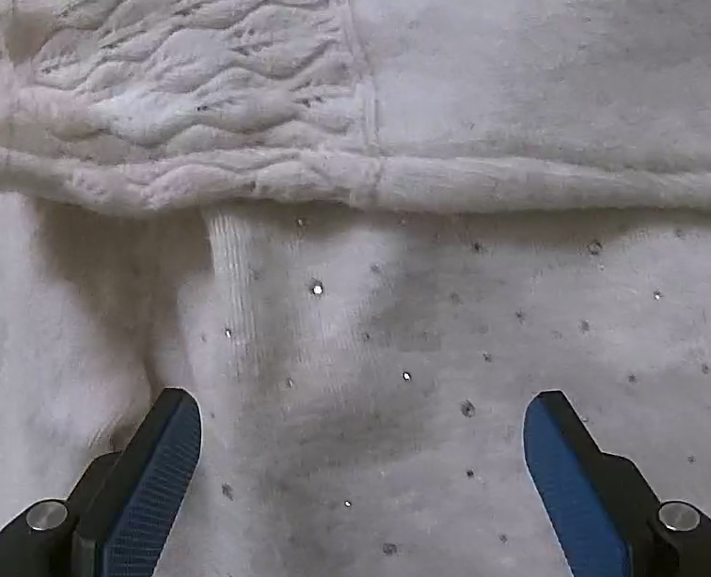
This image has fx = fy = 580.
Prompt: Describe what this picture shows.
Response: A gripper with two black and blue fingers is over soft, whitish knit fabric, part of which has a wavy openwork pattern and part of which is dotted with small shiny studs.

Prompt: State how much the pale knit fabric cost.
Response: The photo can't show what the fabric cost, so I can't tell.

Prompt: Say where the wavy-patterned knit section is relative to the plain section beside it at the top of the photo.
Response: To its left

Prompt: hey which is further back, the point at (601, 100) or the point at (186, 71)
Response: the point at (186, 71)

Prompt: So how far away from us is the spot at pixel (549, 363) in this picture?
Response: roughly 6.0 inches

